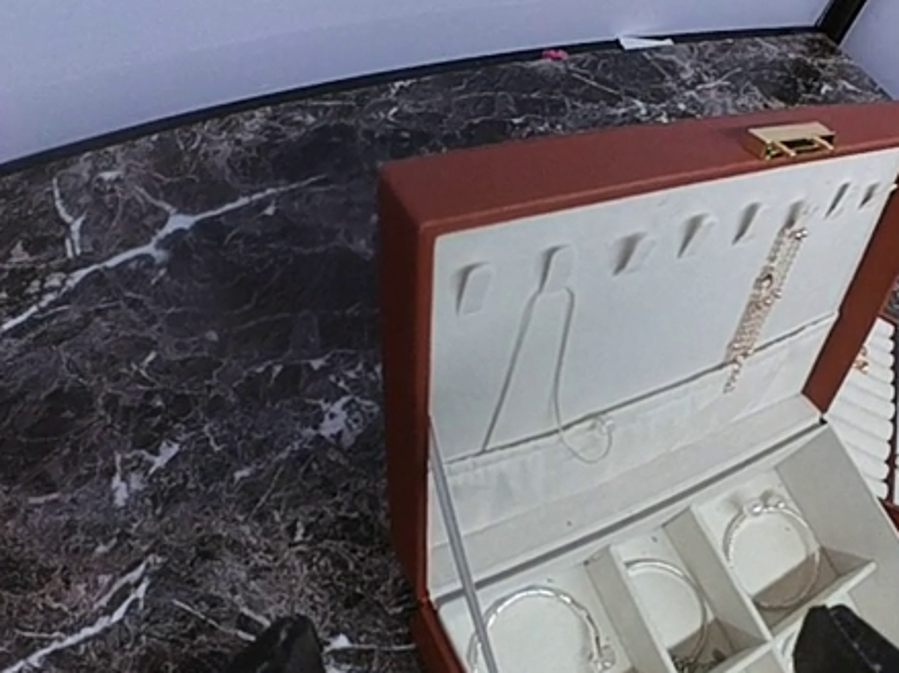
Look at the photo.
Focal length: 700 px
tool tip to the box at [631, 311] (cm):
14.8
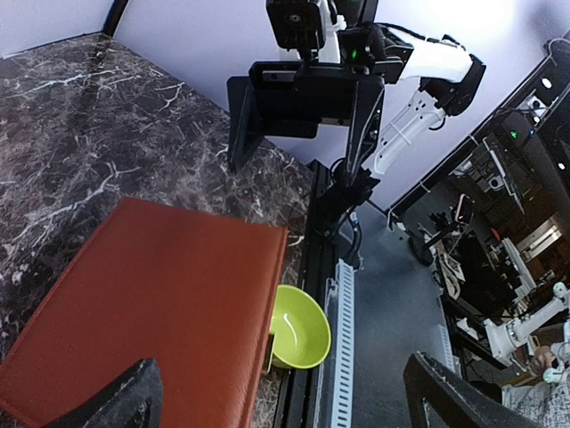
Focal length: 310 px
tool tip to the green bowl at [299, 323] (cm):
33.1
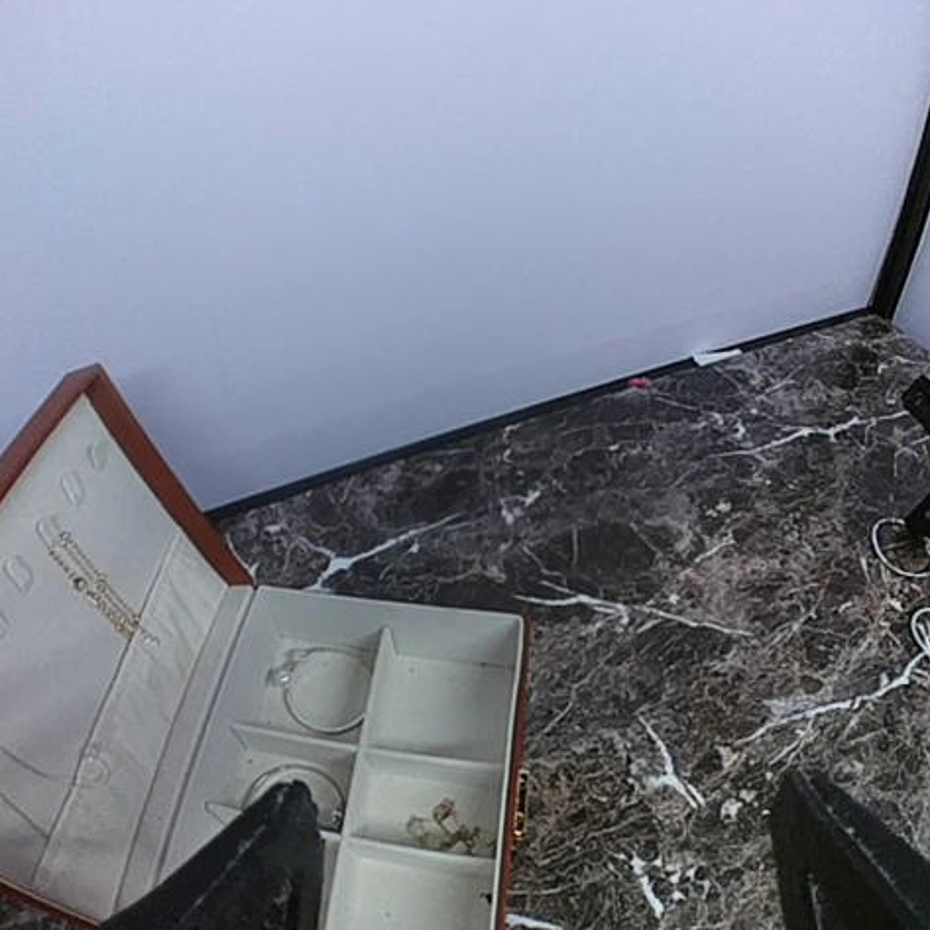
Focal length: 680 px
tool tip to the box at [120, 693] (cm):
28.9
